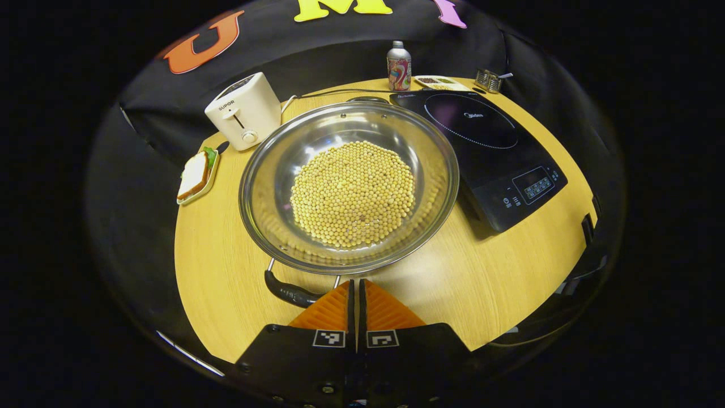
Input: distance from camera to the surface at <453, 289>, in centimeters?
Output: 17 centimeters
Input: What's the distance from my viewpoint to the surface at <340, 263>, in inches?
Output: 6 inches
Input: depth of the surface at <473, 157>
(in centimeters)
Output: 20 centimeters
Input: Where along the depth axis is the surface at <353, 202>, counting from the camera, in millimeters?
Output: 227 millimeters
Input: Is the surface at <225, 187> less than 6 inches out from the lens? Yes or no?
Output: No
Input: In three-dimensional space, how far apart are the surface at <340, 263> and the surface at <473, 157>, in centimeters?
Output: 22 centimeters
